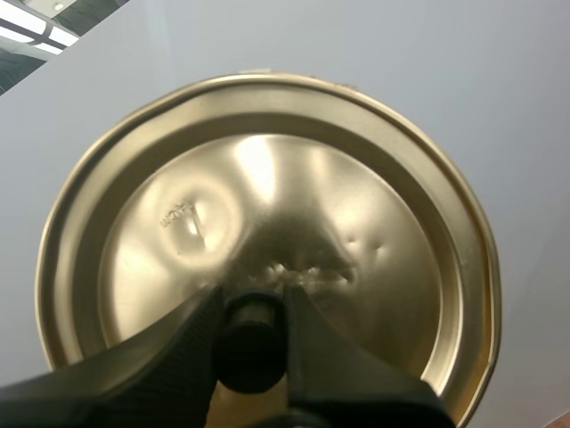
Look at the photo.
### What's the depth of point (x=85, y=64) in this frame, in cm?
35.6 cm

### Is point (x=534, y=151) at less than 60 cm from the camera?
yes

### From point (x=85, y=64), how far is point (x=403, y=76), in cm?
32.7 cm

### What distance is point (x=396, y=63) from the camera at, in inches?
13.3 in

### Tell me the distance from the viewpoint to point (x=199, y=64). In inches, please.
13.7 in

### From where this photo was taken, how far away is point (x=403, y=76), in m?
0.342 m

